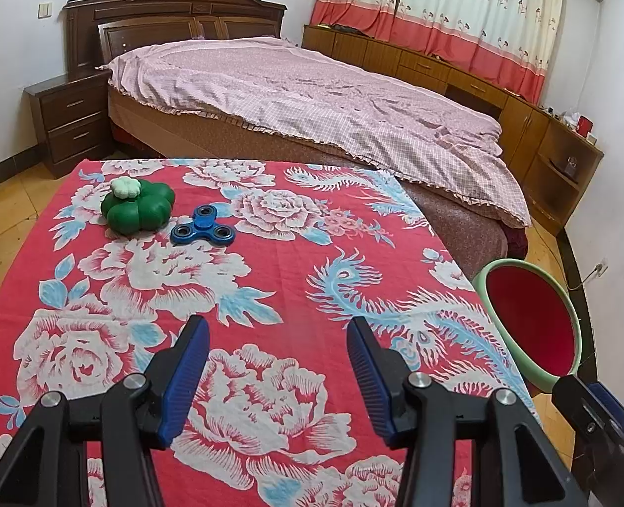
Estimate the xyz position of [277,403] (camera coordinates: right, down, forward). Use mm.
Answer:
(-24, 115, 213)

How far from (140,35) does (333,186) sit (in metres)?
1.853

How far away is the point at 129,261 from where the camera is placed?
27.7cm

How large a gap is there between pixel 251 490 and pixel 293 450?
44 millimetres

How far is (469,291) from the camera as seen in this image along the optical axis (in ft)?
1.144

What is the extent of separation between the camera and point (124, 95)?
43.40 inches

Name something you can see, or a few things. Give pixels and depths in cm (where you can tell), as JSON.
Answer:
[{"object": "green clover-shaped toy", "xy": [138, 211], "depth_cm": 30.1}, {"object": "red floral cloth", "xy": [286, 263], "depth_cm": 32.5}, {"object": "bed", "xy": [311, 99]}, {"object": "blue fidget spinner", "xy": [202, 226], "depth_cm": 32.5}]

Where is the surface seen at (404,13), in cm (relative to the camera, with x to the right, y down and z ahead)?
(107.5, -253.1, 241.1)

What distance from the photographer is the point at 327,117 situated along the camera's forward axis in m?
0.888

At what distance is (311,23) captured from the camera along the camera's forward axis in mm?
2755

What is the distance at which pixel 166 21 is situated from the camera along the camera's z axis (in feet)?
4.658

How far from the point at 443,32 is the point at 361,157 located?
2830mm

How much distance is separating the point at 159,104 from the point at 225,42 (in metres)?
1.023

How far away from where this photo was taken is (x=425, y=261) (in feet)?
1.238

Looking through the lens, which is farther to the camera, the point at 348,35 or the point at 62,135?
the point at 348,35

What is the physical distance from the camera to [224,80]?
41.67 inches

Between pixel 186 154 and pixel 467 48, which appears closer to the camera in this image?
pixel 186 154

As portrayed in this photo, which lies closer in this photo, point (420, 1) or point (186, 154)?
point (186, 154)
